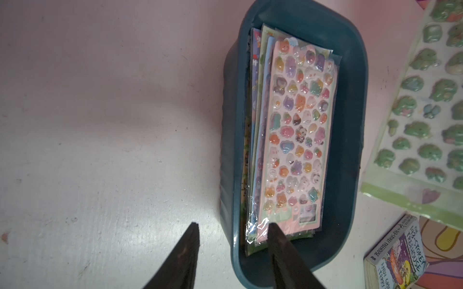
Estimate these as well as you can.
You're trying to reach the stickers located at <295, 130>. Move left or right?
right
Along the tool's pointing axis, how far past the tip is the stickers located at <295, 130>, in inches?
4.2
